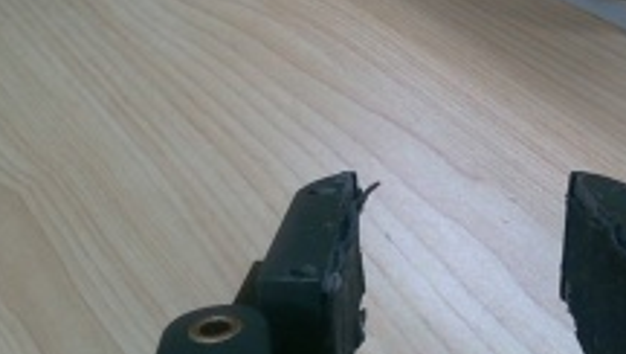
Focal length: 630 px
So how far away from us is the point at (256, 219) in this picture?
[a] 22 cm [b] 13 cm
Answer: [a]
What's the depth of the point at (459, 230) in this frame?
[a] 2 cm [b] 19 cm [c] 9 cm [d] 4 cm
Answer: [b]
Depth of the point at (120, 65) from the viewer?
[a] 4 cm [b] 8 cm [c] 15 cm [d] 28 cm
Answer: [d]
So how far away from us is the point at (302, 346) in this picture?
[a] 5 cm [b] 7 cm
Answer: [b]
What depth does the camera see the point at (589, 56) at?
[a] 44 cm [b] 21 cm
Answer: [b]
At what distance from the camera does the point at (99, 265) appear?
[a] 14 cm [b] 9 cm [c] 6 cm [d] 23 cm
Answer: [d]
What is the distance between the camera and the point at (386, 311)?
[a] 32 cm [b] 19 cm
Answer: [b]
The point at (99, 265) and the point at (302, 346): distance?
[a] 17 cm [b] 8 cm
Answer: [a]
